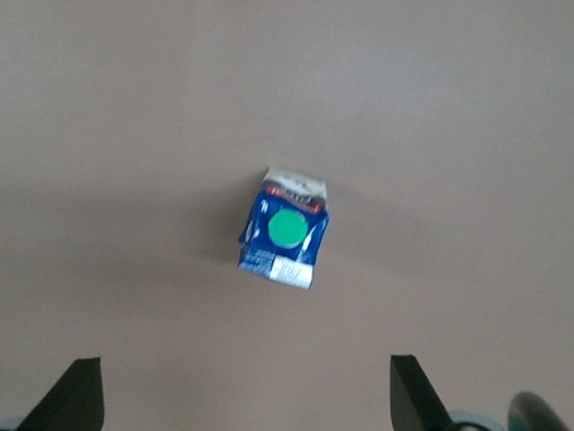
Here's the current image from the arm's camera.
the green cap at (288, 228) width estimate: 3.7 centimetres
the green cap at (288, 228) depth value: 46.4 centimetres
